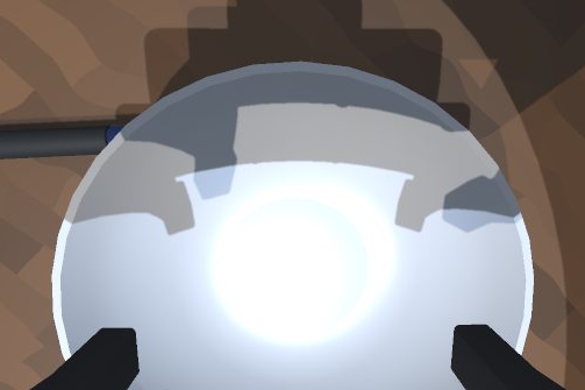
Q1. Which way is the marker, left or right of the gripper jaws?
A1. left

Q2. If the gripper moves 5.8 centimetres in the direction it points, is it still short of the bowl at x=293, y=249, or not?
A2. Yes

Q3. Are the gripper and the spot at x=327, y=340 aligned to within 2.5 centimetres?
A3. No

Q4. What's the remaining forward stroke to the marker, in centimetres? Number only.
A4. 6.3

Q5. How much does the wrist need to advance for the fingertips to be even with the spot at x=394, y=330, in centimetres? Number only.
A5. 6.7

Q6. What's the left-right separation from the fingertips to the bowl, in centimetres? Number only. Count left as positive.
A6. +0.1

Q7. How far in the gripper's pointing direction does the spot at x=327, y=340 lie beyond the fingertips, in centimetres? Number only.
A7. 7.4

